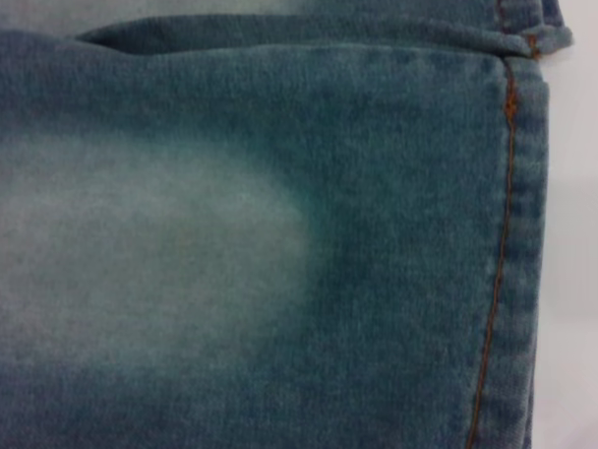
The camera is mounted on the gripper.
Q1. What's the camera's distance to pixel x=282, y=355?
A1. Approx. 0.228 m

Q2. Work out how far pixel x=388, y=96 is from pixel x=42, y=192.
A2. Approx. 0.148 m

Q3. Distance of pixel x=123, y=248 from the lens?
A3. Approx. 0.243 m

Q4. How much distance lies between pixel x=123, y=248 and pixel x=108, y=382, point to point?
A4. Approx. 0.052 m

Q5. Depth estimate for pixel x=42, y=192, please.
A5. Approx. 0.254 m

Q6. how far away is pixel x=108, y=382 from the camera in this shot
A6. Approx. 0.231 m

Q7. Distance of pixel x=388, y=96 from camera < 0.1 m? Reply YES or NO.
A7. NO

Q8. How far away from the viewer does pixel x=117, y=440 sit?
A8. Approx. 0.227 m

